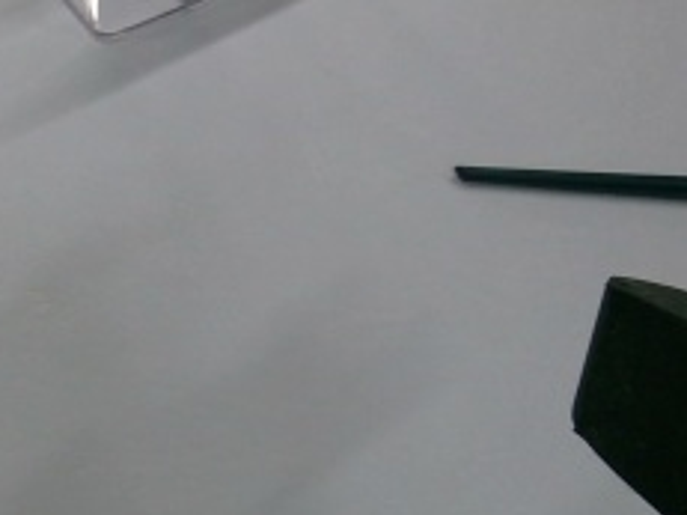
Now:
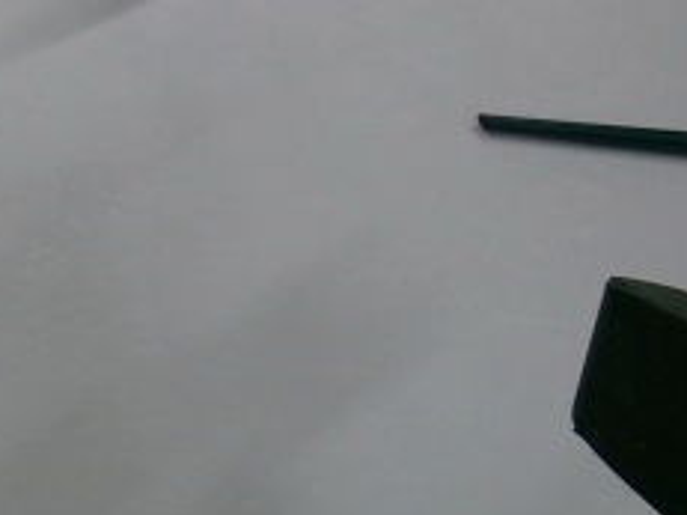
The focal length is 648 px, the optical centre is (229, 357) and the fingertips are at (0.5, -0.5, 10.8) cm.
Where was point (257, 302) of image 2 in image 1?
[252, 347]
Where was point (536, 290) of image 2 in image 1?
[520, 328]
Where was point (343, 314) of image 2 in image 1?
[336, 357]
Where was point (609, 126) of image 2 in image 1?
[578, 173]
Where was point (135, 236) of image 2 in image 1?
[135, 288]
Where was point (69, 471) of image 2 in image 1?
[71, 506]
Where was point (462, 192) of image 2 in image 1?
[444, 238]
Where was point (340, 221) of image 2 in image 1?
[329, 270]
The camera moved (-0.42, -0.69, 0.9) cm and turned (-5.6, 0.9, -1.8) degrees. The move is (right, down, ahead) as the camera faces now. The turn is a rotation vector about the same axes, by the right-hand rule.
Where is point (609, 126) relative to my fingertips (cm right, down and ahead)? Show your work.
Match in image 1: (578, 173)
Lens distortion: small
Corrected for the turn = (578, 173) rotated by (5.6, -0.9, 1.8) degrees = (583, 116)
Disparity in x = 583 - 609 = -26 px
Pixels from centre = 583 - 229 = 354 px
Depth = (focal length * move right - pixels from centre * move ahead) / disparity = (648 * (-0.42) - 354 * 0.9) / (-26) = (-272.16 - 318.6) / (-26) = -590.76 / (-26) = 22.7 cm
Right of the camera: about 13.5 cm
Down from the camera: about -8.2 cm
From the fingertips = (right, down, depth) - fingertips = (13.5, -8.2, 22.7) - (0.5, -0.5, 10.8) = (13.0, -7.7, 11.9) cm
Would the fingertips close on that exact spot? no
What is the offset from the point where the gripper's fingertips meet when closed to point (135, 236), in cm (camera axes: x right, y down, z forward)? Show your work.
Match in image 1: (135, 288)
Lens distortion: small
Corrected for the turn = (135, 288) rotated by (5.6, -0.9, 1.8) degrees = (126, 220)
Disparity in y = 220 - 236 = -16 px
Pixels from centre = 220 - 357 = -137 px
Depth = (focal length * move down - pixels from centre * move ahead) / disparity = (648 * (-0.69) - (-137) * 0.9) / (-16) = (-447.12 - (-123.3)) / (-16) = -323.82 / (-16) = 20.2 cm
Right of the camera = (x - centre x) * depth / focal length = (135 - 229) * 20.2 / 648 = -2.9 cm
Down from the camera = (y - centre y) * depth / focal length = (236 - 357) * 20.2 / 648 = -3.8 cm
From the fingertips = (right, down, depth) - fingertips = (-2.9, -3.8, 20.2) - (0.5, -0.5, 10.8) = (-3.4, -3.3, 9.4) cm
Would the fingertips close on that exact spot? no
